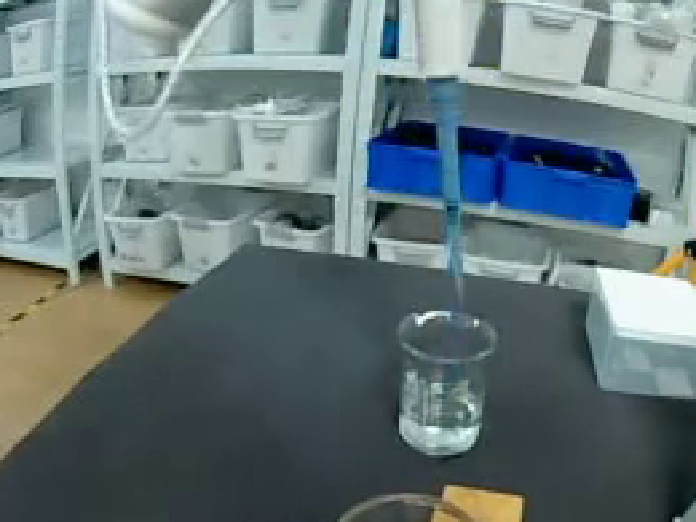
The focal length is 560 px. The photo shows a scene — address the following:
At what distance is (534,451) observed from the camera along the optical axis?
368 millimetres

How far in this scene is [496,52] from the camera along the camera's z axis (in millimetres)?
1785

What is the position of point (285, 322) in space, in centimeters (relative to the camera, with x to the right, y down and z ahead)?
(-6.3, 5.8, 55.2)

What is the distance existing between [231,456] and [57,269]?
9.088 feet

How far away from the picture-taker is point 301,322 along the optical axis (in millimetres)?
553

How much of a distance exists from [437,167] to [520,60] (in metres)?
0.42

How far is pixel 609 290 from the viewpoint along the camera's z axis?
0.47m

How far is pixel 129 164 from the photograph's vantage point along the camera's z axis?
2249 mm

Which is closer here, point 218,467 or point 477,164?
point 218,467

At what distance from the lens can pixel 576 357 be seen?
1.601 ft

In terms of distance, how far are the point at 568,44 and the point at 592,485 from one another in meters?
1.45

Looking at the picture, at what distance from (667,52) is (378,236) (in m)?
1.16

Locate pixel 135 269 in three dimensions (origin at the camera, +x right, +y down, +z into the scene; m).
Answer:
(-0.945, 0.005, 2.368)

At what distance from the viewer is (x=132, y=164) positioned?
224.7 cm

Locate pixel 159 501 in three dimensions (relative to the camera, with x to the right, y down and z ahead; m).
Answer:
(-0.132, 0.146, 0.333)

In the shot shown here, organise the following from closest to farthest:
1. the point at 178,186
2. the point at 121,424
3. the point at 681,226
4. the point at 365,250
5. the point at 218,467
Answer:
the point at 218,467
the point at 121,424
the point at 681,226
the point at 365,250
the point at 178,186

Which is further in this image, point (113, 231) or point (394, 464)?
point (113, 231)

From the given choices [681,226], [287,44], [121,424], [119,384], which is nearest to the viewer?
[121,424]

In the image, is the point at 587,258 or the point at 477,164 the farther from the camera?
the point at 587,258

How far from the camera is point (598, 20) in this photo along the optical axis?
57.85 inches

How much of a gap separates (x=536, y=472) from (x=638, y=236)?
1.55 m

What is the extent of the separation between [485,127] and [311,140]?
78.5 cm

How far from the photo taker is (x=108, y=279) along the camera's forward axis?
8.083 feet
